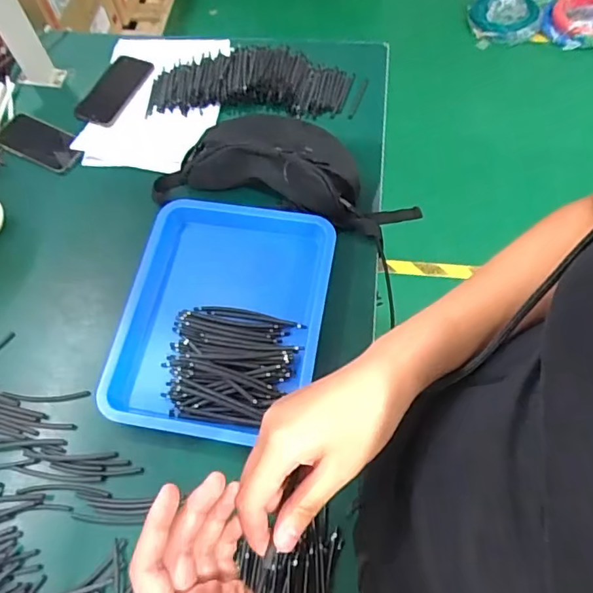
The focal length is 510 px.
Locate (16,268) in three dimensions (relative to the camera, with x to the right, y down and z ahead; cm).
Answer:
(-42.0, -4.3, 76.6)

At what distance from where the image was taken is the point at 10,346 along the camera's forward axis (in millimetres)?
713

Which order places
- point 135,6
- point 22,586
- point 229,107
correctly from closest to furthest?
point 22,586 < point 229,107 < point 135,6

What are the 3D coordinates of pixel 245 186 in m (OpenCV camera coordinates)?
(-0.079, -0.169, 0.789)

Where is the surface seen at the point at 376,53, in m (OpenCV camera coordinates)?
(0.145, -0.439, 0.923)

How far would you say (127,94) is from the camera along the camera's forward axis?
3.048ft

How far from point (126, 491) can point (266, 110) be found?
624mm

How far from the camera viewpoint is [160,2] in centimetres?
201.9

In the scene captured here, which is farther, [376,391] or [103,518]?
[103,518]

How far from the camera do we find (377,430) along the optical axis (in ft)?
1.066

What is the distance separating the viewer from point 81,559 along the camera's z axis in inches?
23.24

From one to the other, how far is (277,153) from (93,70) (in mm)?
463

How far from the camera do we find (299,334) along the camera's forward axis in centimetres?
68.7

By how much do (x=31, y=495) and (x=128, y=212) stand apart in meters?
0.438

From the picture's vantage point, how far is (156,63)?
95.6 cm

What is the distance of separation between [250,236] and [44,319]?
12.53 inches

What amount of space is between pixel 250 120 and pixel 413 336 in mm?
558

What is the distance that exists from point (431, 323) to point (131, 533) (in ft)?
1.508

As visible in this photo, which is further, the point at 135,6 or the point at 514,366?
the point at 135,6

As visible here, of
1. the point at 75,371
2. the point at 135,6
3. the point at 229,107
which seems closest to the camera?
the point at 75,371

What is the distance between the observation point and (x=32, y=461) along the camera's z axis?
64.0 centimetres

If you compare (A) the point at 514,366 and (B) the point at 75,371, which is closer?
(A) the point at 514,366

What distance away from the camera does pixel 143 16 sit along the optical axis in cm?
192.4
